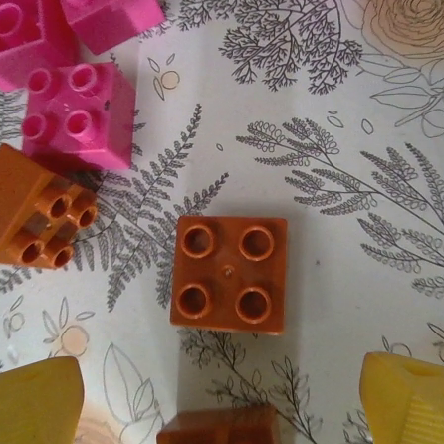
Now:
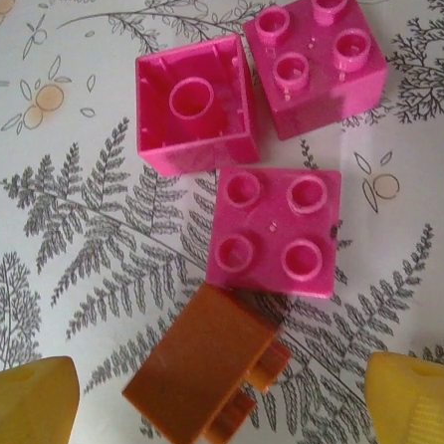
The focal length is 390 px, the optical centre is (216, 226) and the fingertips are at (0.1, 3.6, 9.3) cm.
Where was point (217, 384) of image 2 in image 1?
[10, 209]
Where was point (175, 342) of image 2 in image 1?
out of view
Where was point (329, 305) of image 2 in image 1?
[129, 172]
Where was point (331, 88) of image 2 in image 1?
[107, 1]
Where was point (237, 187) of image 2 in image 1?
[35, 79]
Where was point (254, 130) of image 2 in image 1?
[53, 39]
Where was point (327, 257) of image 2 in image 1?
[102, 123]
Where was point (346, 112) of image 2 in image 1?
[138, 26]
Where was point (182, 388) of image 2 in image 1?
out of view
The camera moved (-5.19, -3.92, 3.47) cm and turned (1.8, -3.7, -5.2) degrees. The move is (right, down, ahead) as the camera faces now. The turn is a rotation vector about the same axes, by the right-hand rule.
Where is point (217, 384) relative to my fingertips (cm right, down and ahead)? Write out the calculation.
In image 1: (10, 209)
Lens distortion: small
Without the rotation = (10, 209) rotated by (-1.8, 3.7, 5.2) degrees = (43, 205)
Shift in y = 205 - 384 = -179 px
Pixels from centre = 205 - 226 = -21 px
Depth = (focal length * move down - pixels from centre * move ahead) / shift = (390 * (-3.92) - (-21) * 3.47) / (-179) = (-1528.8 - (-72.87)) / (-179) = -1455.93 / (-179) = 8.1 cm
Right of the camera = (x - centre x) * depth / focal length = (217 - 216) * 8.1 / 390 = 0.0 cm
Down from the camera = (y - centre y) * depth / focal length = (384 - 226) * 8.1 / 390 = 3.3 cm
Offset = (right, down, depth) - fingertips = (0.0, 3.3, 8.1) - (0.1, 3.6, 9.3) = (-0.1, -0.3, -1.2) cm
Between the fingers? yes
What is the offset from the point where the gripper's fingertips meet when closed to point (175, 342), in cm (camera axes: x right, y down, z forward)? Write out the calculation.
In image 1: out of view, so can't triangulate
Depth ≈ 8.4 cm
Right of the camera = (x - centre x) * depth / focal length = (175 - 216) * 8.4 / 390 = -0.9 cm
Down from the camera = (y - centre y) * depth / focal length = (342 - 226) * 8.4 / 390 = 2.5 cm
Offset = (right, down, depth) - fingertips = (-0.9, 2.5, 8.4) - (0.1, 3.6, 9.3) = (-1.0, -1.1, -0.9) cm
Between the fingers? maybe
